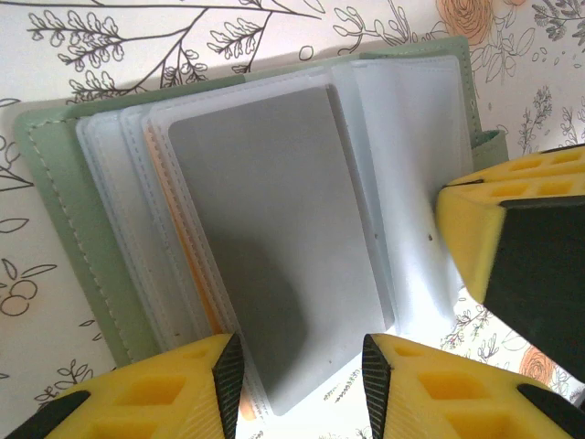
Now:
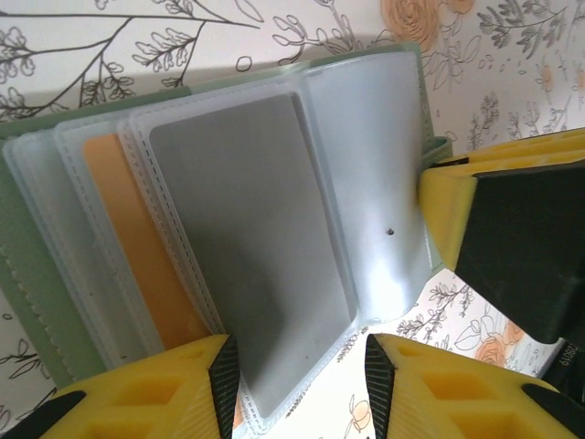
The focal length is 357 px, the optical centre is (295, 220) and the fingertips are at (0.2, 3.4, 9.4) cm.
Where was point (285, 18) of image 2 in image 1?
[345, 10]
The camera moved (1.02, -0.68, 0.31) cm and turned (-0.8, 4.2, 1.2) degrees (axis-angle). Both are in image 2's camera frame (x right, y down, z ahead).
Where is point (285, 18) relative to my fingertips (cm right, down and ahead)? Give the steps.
Same point in image 1: (345, 10)
Lens distortion: small
With the camera's turn undone = (345, 10) rotated by (0.8, -4.2, -1.2) degrees = (314, 4)
Disparity in x = 314 − 285 = 29 px
Pixels from centre = 314 − 295 = 19 px
Depth = (focal length × move right − pixels from centre × move ahead) ÷ disparity = (357 × 1.02 − 19 × 0.31) ÷ 29 = (364.14 − 5.89) ÷ 29 = 358.25 ÷ 29 = 12.4 cm
Right of the camera = (x − centre x) × depth ÷ focal length = (285 − 295) × 12.4 ÷ 357 = -0.3 cm
Down from the camera = (y − centre y) × depth ÷ focal length = (18 − 220) × 12.4 ÷ 357 = -7.0 cm
From the fingertips = (right, down, depth) − fingertips = (-0.3, -7.0, 12.4) − (0.2, 3.4, 9.4) = (-0.5, -10.4, 3.0) cm
Between the fingers? no
